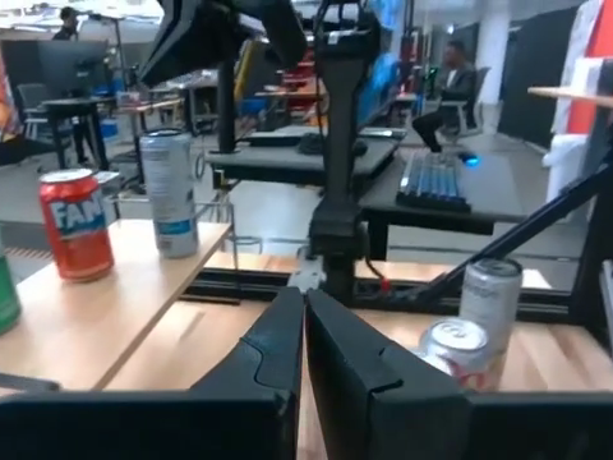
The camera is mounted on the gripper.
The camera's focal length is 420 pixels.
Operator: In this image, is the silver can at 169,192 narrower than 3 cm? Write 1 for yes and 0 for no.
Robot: 0
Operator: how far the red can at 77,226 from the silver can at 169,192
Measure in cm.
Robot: 11.1 cm.
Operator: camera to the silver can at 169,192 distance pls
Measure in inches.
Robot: 19.7 in.
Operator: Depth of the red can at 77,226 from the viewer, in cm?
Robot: 45.5 cm.
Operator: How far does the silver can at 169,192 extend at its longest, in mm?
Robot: 160 mm.
